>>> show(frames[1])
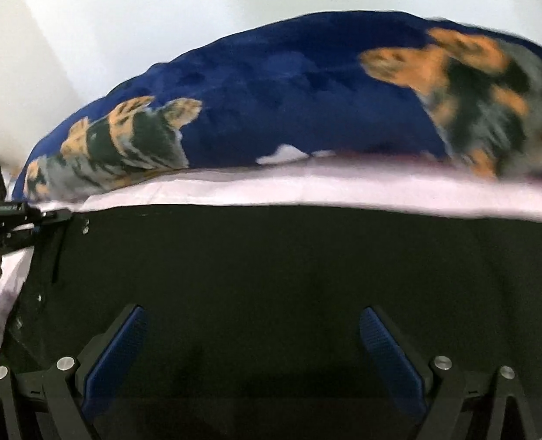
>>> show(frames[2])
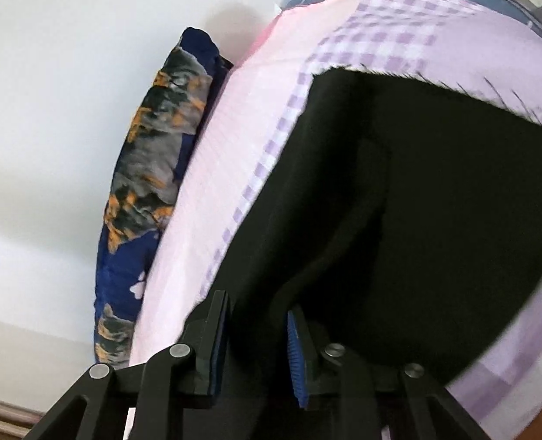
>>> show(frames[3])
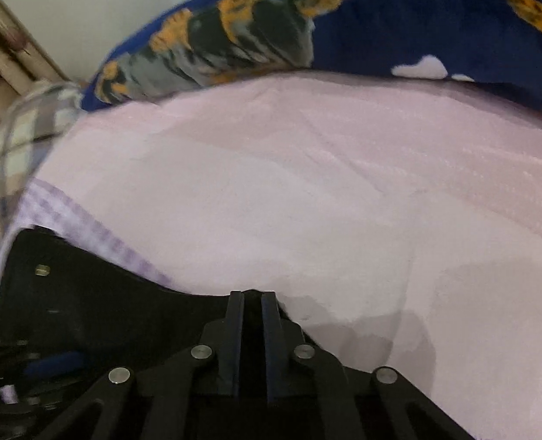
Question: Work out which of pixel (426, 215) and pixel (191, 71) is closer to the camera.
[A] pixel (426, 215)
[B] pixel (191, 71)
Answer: A

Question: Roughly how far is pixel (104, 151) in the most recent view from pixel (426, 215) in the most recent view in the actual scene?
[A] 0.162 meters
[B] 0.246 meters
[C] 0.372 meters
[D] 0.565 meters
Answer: C

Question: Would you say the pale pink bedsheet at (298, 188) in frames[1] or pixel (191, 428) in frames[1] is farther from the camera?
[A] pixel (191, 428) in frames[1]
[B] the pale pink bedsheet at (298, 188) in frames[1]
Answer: B

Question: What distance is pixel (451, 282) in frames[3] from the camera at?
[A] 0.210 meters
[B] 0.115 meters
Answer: B

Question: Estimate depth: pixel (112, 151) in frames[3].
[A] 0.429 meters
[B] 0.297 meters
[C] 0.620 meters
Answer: B

